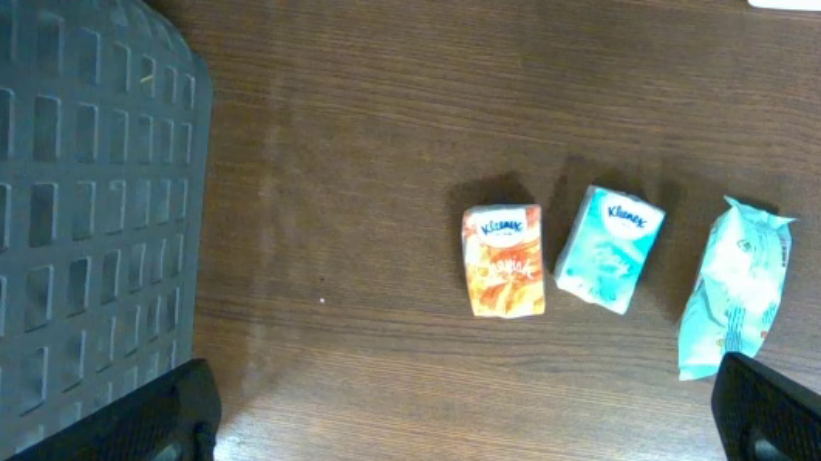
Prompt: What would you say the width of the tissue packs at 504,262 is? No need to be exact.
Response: 53 millimeters

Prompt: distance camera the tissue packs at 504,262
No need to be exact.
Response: 346 millimeters

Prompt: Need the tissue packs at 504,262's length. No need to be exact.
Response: 78 millimeters

